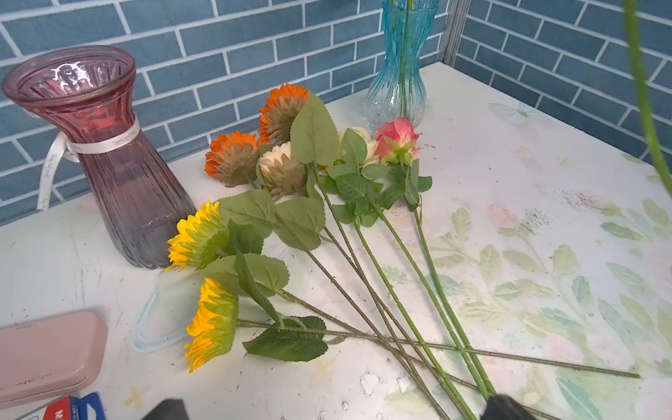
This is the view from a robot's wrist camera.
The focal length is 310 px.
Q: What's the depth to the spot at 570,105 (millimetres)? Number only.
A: 660
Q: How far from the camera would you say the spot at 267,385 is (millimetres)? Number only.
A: 306
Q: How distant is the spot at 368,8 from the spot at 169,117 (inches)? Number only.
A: 16.6
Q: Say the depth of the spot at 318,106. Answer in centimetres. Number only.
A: 42.6
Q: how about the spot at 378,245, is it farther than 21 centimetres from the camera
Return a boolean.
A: True
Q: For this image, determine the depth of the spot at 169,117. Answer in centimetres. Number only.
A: 51.4
